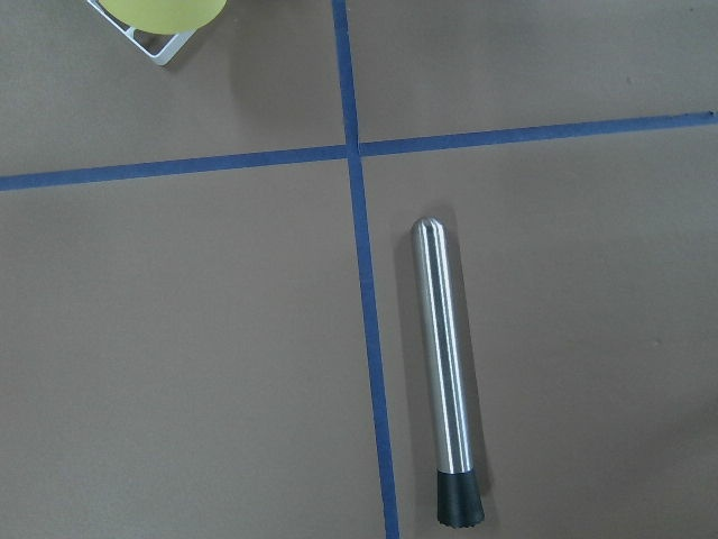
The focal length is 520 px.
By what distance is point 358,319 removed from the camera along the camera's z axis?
37.2cm

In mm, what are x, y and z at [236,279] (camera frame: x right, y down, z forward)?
(-87, 5, 370)

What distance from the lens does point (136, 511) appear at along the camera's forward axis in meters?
0.366

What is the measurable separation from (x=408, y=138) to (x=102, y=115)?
0.217m

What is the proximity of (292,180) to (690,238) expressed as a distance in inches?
11.54

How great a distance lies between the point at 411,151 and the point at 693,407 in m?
0.278

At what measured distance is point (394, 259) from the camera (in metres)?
0.373

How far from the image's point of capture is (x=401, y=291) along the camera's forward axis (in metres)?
0.373

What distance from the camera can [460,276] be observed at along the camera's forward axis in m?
0.375

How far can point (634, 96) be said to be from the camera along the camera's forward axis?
1.248 ft

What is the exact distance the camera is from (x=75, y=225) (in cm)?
36.6

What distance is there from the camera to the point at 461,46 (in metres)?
0.376

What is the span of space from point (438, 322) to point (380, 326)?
4.1 centimetres

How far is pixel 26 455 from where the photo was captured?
0.363m

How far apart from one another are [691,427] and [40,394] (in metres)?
0.467

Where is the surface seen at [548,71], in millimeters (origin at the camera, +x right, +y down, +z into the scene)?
(137, -146, 378)

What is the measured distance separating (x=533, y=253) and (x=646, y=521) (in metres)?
0.212

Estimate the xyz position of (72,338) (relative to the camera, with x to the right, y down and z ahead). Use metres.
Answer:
(-0.201, 0.046, 0.365)
